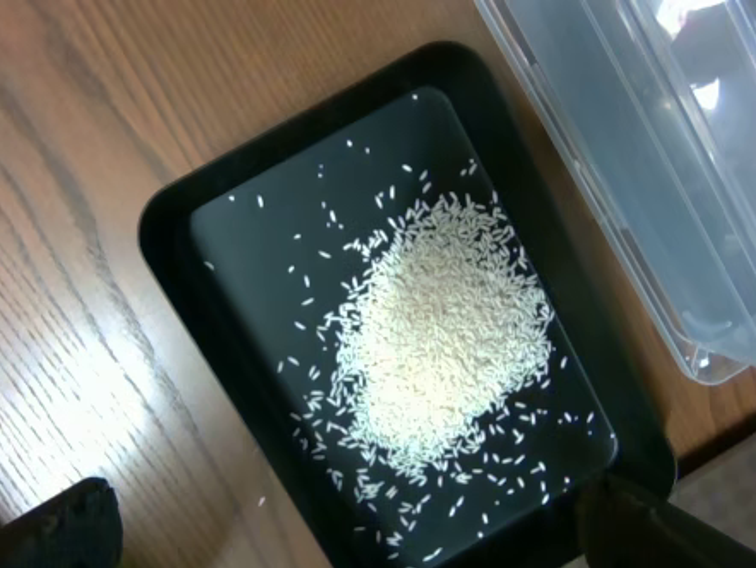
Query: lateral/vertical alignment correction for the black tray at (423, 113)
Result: 4 cm right, 3 cm up.
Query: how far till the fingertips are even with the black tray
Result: 25 cm.
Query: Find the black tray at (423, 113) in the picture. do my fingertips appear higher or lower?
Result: Lower.
